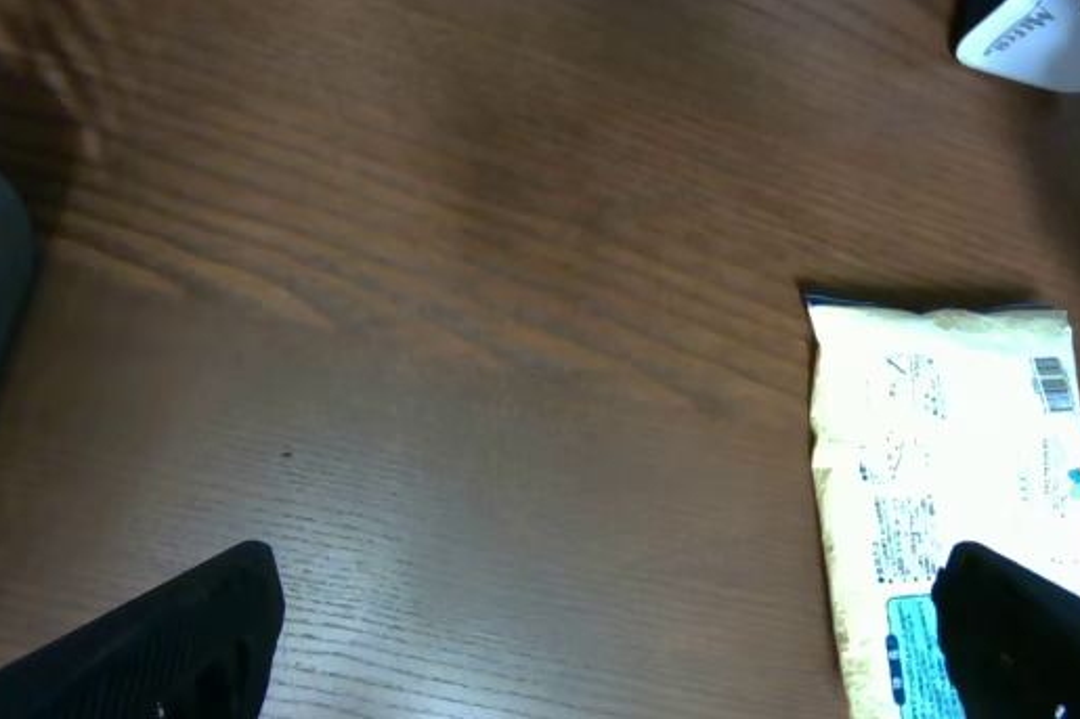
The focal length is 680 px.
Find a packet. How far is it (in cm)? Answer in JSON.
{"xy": [955, 460], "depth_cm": 29.9}
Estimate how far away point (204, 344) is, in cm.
27.3
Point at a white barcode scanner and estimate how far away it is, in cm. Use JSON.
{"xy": [1028, 38], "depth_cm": 31.6}
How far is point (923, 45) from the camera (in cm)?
34.0
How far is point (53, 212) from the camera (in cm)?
26.2
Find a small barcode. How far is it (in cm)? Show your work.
Location: (1051, 376)
Endpoints: (1048, 356), (1058, 412)
Span in pixels = sqrt((1058 - 1048)^2 + (412 - 356)^2) = 57 px
True span: about 2.5 cm
Distance = focal length * true span / span in pixels = 680 * 2.5 / 57 = 29.8 cm
